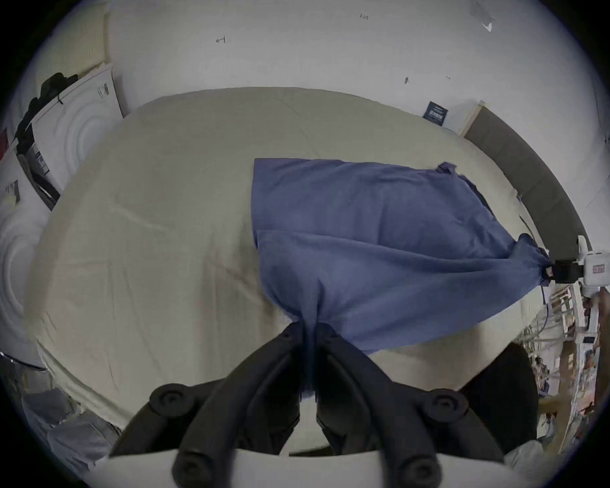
the spot at (x=349, y=361) or the spot at (x=386, y=353) in front - the spot at (x=349, y=361)
farther from camera (the spot at (x=173, y=154) vs the spot at (x=255, y=259)) - the spot at (x=173, y=154)
lens-to-spot at (x=170, y=368) distance - 0.15 m
